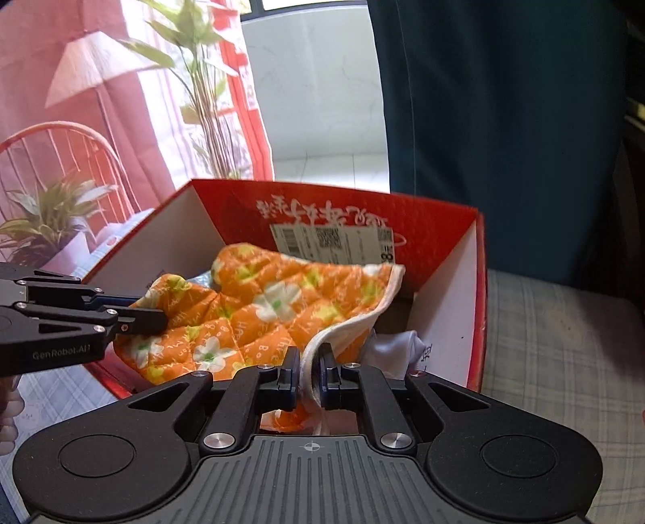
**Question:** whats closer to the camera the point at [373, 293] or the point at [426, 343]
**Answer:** the point at [373, 293]

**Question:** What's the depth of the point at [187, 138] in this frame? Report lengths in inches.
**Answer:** 26.0 inches

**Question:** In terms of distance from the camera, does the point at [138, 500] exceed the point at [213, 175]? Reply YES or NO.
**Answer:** NO

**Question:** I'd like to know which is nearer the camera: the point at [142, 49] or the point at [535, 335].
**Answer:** the point at [535, 335]

